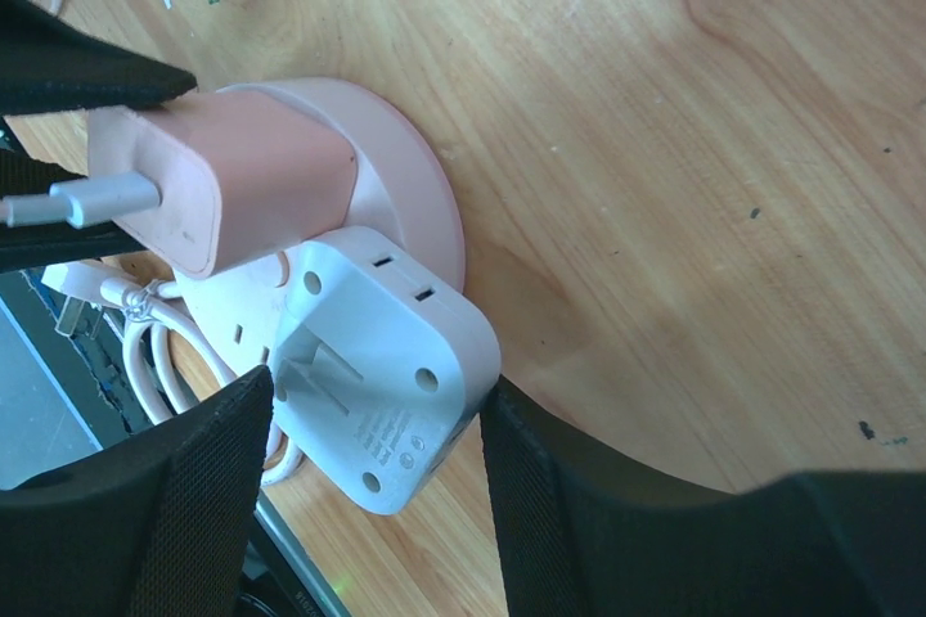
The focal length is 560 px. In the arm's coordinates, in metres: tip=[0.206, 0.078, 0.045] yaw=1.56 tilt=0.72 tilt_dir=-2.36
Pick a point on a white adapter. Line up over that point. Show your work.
White adapter: pixel (383, 363)
Going straight down, the gripper lands at: (374, 377)
Gap right in the image ~ 0.014 m
Gap up in the image ~ 0.015 m
Image right, in the arm's axes = (cos(yaw), sin(yaw)) = (cos(1.56), sin(1.56)) = (0.011, 1.000)
Image up, in the arm's axes = (-sin(yaw), cos(yaw)) = (-1.000, 0.011)
Move = gap right * image right + gap up * image up = 0.014 * (0.011, 1.000) + 0.015 * (-1.000, 0.011) = (-0.015, 0.014) m
New position = tip + move = (0.206, 0.078) + (-0.015, 0.014) = (0.191, 0.092) m
Length of the move = sqrt((-0.015)**2 + 0.014**2) = 0.021 m
Lined up before the move (within 0.02 m)? 0.021 >= 0.02, so no
